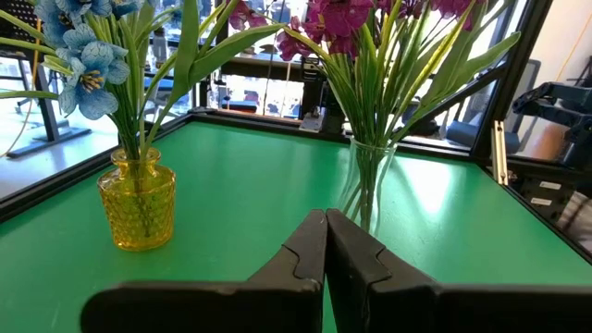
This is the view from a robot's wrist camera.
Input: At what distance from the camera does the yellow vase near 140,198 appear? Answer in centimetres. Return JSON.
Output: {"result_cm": 29.9}
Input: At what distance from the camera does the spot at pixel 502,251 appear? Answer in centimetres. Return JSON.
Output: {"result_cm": 41.3}
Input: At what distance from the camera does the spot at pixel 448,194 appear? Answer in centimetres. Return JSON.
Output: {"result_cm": 55.8}
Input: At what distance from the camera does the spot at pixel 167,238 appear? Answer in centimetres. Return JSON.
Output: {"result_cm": 34.4}
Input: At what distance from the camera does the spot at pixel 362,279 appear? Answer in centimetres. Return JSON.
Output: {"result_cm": 6.1}
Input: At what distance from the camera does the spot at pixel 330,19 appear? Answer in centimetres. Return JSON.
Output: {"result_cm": 25.6}
